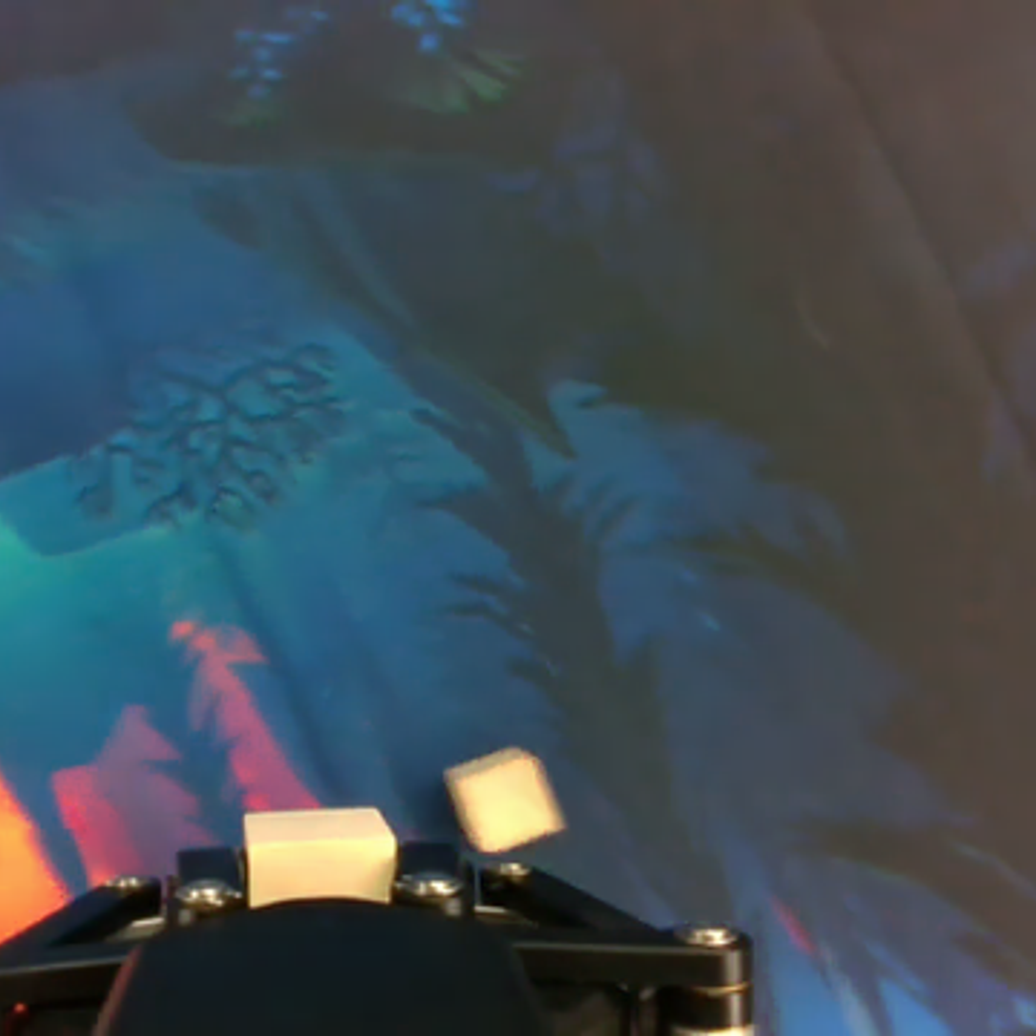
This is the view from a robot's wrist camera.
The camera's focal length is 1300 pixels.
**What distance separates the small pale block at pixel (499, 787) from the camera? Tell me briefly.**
Looks like 33.4 centimeters.

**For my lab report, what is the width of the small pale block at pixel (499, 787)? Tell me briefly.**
Approximately 2.4 centimeters.

